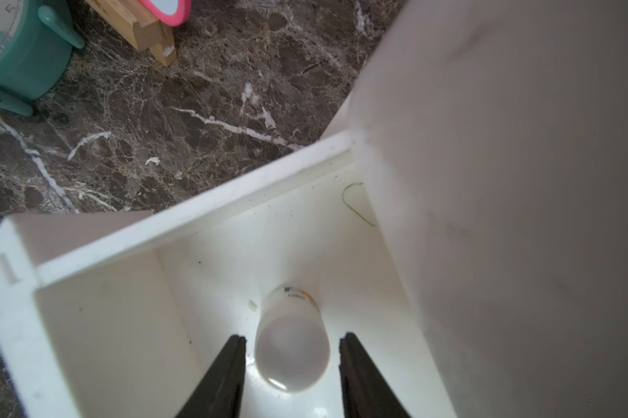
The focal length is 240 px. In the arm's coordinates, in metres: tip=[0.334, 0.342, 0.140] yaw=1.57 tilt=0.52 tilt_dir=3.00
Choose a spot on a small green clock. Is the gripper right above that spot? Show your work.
Small green clock: pixel (14, 39)
Going straight down, the gripper lands at: (279, 278)
Error right in the image ≈ -0.189 m
Error up in the image ≈ 0.167 m
Image right, in the arm's axes = (cos(yaw), sin(yaw)) = (cos(1.57), sin(1.57)) = (0.001, 1.000)
Image up, in the arm's axes = (-sin(yaw), cos(yaw)) = (-1.000, 0.001)
Move = error right × image right + error up × image up = -0.189 × (0.001, 1.000) + 0.167 × (-1.000, 0.001) = (-0.167, -0.189) m
Goal = tip + move = (0.334, 0.342) + (-0.167, -0.189) = (0.167, 0.153) m
Distance to move = √((-0.167)² + (-0.189)²) = 0.252 m
Lined up (within 0.02 m)? 0.252 ≥ 0.02, so no
